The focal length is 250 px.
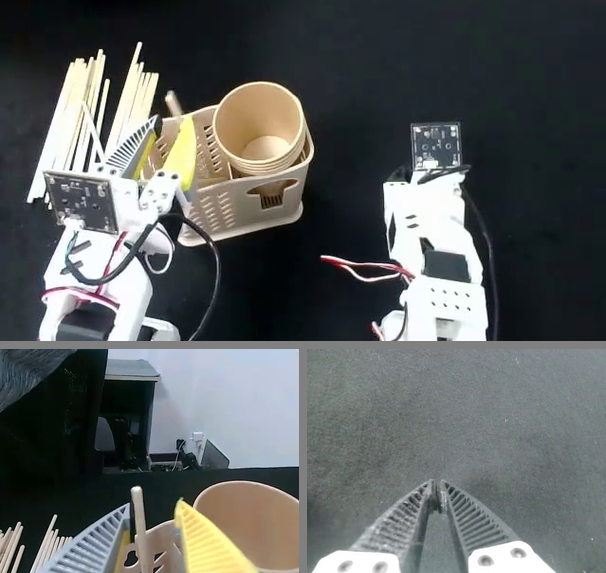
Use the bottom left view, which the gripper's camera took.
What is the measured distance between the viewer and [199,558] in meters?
0.090

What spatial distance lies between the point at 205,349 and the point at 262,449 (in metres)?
0.627

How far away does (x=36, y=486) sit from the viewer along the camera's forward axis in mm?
464

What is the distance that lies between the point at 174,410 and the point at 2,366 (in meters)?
1.356

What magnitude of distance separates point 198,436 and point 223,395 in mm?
330

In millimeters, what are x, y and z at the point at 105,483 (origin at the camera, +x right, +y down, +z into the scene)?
(-85, 45, 490)

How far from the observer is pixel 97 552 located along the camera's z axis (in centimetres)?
9.2

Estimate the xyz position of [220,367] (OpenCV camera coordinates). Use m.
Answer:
(0.334, -0.441, 1.196)

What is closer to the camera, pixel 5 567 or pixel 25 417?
pixel 5 567

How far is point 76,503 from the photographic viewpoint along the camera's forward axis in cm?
43.5

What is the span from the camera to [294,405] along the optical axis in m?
0.826

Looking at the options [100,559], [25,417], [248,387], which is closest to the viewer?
[100,559]

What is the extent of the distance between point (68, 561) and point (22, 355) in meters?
0.287

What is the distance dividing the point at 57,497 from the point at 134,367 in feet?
3.764

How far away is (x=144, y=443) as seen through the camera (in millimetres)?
1590

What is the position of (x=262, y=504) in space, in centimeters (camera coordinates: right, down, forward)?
(7.9, 3.0, 17.8)

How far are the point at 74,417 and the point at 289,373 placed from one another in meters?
0.704

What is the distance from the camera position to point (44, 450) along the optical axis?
535 mm

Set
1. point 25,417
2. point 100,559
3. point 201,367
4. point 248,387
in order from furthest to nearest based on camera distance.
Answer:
point 201,367 → point 248,387 → point 25,417 → point 100,559

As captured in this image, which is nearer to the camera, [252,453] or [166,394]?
[252,453]

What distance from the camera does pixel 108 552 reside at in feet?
0.302

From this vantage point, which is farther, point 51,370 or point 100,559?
point 51,370

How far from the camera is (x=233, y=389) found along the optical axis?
44.25 inches
